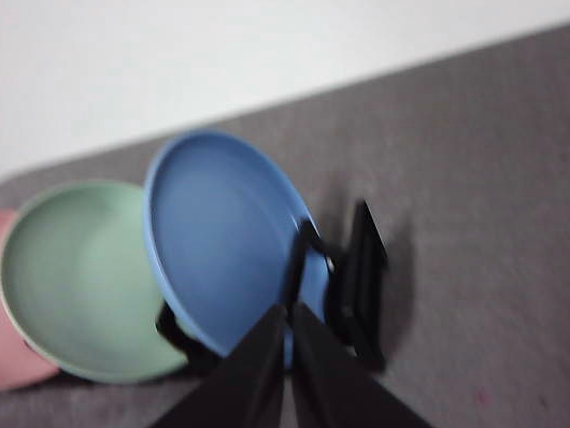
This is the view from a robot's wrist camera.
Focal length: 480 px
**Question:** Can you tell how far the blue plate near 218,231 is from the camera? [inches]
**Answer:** 15.4 in

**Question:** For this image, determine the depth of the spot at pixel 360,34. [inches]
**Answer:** 28.5 in

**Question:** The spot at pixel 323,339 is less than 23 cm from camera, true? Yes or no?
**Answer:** yes

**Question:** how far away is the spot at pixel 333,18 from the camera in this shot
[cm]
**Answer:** 71.6 cm

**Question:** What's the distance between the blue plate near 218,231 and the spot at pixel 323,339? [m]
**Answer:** 0.299 m

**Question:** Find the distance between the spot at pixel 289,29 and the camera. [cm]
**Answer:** 74.1 cm

